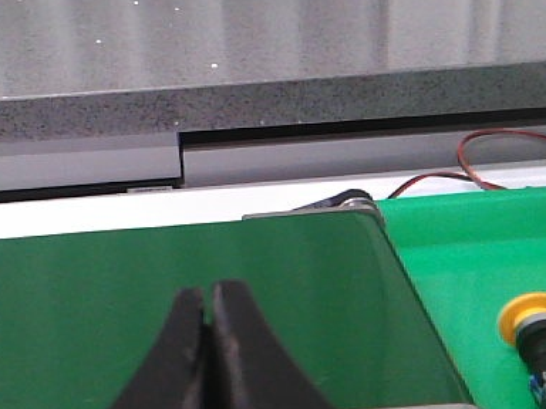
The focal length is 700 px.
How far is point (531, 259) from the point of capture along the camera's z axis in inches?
19.07

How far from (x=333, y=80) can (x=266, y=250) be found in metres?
0.22

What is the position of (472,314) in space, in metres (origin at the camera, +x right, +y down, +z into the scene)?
(0.117, 0.064, 0.437)

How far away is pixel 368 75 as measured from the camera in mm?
549

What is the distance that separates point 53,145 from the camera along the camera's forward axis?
56.1 cm

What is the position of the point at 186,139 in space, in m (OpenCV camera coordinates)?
(-0.072, -0.054, 0.583)

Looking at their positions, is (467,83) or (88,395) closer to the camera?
(88,395)

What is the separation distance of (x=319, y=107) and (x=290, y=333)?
0.28 meters

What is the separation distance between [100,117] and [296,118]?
0.510 feet

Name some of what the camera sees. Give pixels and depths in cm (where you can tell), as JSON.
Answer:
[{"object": "green conveyor belt", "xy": [37, 321], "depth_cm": 32.3}, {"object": "red wire", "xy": [461, 152]}]

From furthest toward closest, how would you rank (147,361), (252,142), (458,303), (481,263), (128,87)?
(252,142)
(128,87)
(481,263)
(458,303)
(147,361)

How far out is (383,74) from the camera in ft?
1.80

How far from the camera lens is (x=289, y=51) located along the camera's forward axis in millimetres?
610

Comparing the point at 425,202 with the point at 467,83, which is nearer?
the point at 425,202

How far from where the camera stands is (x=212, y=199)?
574mm

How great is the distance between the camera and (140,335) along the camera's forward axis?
0.31m

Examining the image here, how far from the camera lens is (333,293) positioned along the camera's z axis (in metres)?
0.34

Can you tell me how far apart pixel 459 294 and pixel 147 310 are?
21.3 centimetres
